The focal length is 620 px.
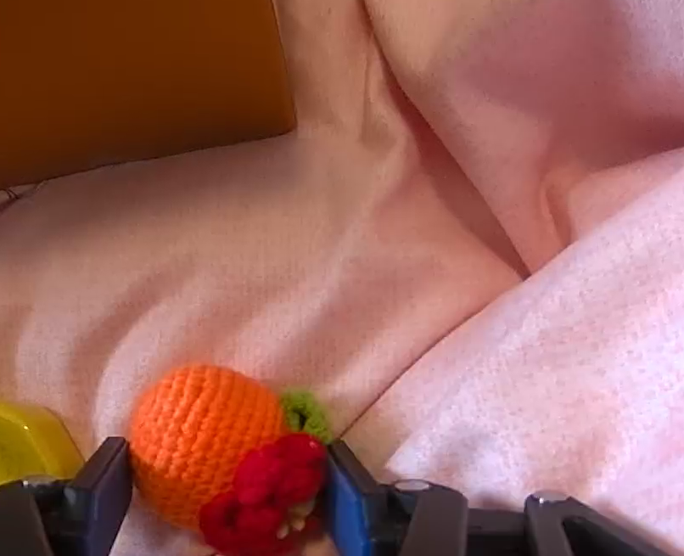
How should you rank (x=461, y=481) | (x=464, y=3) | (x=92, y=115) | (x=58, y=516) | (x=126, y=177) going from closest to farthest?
(x=58, y=516), (x=461, y=481), (x=464, y=3), (x=92, y=115), (x=126, y=177)

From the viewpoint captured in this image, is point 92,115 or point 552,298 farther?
point 92,115

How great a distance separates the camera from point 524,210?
0.570 feet

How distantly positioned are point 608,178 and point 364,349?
3.28 inches

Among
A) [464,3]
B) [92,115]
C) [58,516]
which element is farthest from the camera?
[92,115]

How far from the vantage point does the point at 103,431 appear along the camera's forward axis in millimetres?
170

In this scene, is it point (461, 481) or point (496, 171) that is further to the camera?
point (496, 171)

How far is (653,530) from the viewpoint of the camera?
9.7 centimetres

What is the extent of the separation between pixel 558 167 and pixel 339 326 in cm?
7.7

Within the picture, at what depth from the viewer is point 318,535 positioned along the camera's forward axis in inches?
5.69

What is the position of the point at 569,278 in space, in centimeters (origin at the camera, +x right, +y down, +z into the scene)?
(5.2, 0.0, 13.8)

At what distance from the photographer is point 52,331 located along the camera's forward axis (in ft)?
0.602

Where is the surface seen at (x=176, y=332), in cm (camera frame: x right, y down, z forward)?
(-4.7, 1.5, 17.6)

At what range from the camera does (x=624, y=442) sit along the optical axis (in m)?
0.114

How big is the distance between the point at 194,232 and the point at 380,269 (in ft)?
0.189

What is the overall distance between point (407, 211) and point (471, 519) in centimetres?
10.2

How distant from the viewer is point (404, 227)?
0.590 ft

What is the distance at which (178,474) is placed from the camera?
124 millimetres

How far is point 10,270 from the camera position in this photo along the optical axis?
0.636 feet

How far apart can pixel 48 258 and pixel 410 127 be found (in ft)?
0.403

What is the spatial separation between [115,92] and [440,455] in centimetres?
13.2

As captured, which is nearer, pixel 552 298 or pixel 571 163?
pixel 552 298

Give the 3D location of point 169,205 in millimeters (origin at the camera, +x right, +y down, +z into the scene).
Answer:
(-54, -23, 195)
